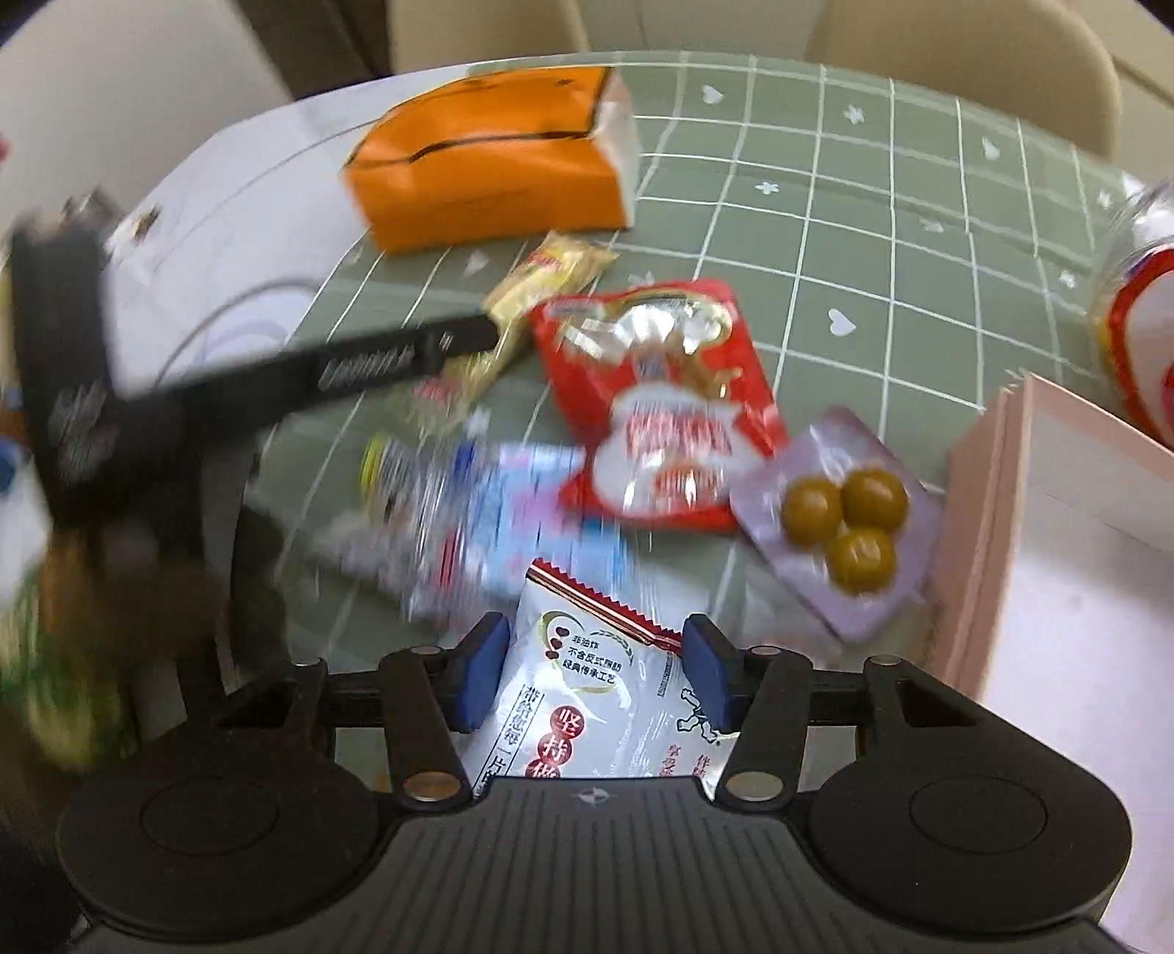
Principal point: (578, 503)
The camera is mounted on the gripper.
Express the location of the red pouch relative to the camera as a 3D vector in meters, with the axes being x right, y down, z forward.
(0.027, -0.035, 0.220)
